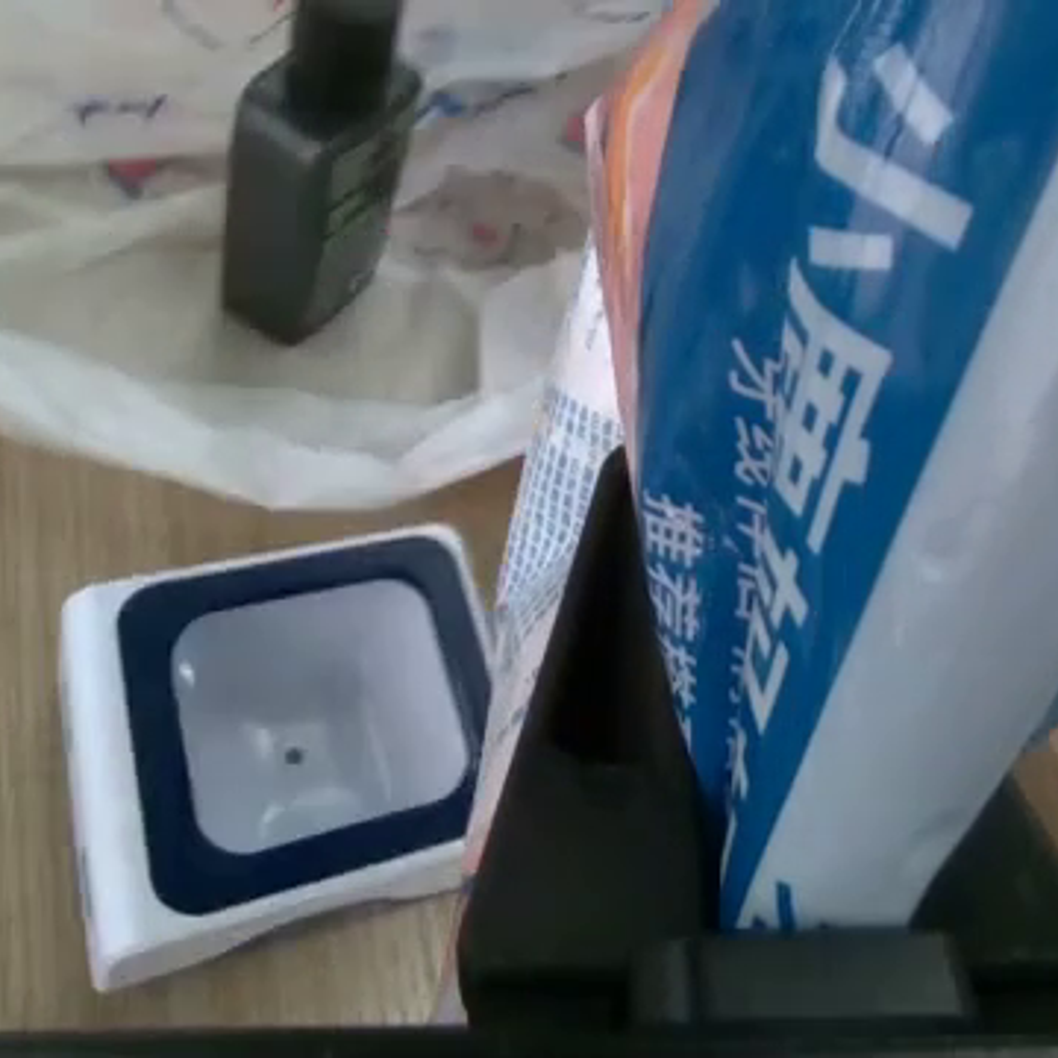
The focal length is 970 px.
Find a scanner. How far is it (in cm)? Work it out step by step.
Position in the image: (289, 733)
Opposite edges: (245, 560), (309, 915)
Span in pixels = √((309 - 245)² + (915 - 560)²) = 361 px
Actual span ≈ 9.4 cm
Distance = focal length · actual span / span in pixels = 970 · 9.4 / 361 = 25.3 cm
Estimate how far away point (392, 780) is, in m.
0.248
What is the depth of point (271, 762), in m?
0.241
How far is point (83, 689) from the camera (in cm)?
24.0
